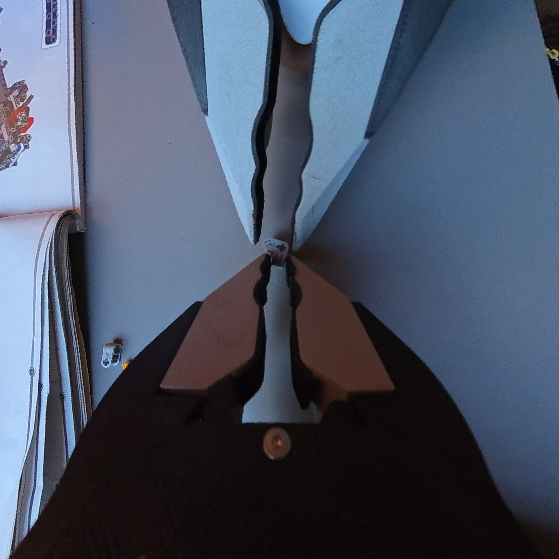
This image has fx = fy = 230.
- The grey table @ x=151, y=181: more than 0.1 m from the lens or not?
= Yes.
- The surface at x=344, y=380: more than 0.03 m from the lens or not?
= Yes.
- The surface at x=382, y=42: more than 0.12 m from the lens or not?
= No.
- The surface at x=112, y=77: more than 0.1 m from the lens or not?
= Yes.
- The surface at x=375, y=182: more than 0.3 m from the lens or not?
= No.
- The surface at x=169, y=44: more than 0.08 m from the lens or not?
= Yes.
